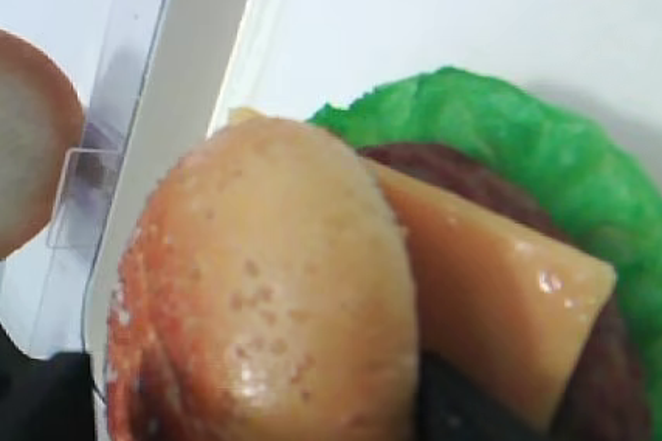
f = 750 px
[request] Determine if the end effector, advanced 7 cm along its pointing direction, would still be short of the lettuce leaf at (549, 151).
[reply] no
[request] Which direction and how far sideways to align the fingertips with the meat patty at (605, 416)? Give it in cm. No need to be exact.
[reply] 6 cm to the right or so.
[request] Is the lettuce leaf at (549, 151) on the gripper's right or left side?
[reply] Right!
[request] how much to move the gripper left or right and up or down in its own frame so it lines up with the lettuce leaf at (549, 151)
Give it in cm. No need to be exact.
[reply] Shift 6 cm to the right and 3 cm up.
